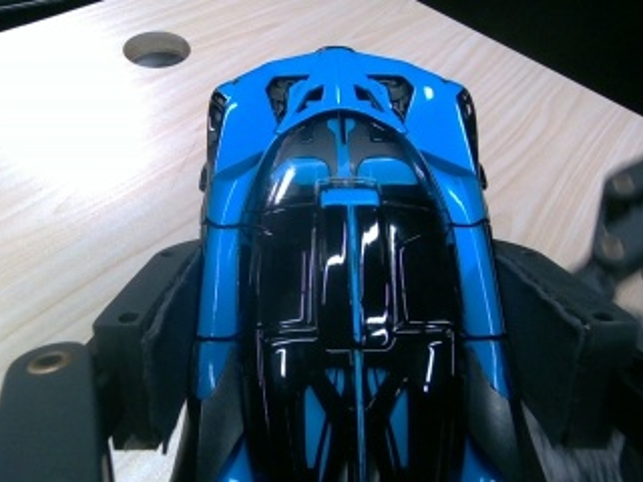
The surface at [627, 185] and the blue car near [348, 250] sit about 4.0 in from each other.
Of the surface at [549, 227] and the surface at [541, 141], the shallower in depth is the surface at [549, 227].
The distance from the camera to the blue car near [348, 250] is 3.2 in.
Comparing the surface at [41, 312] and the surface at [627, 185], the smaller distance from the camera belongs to the surface at [627, 185].
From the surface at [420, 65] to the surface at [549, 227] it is 6.8 in.
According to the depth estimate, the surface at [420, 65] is 14.4 in from the camera.
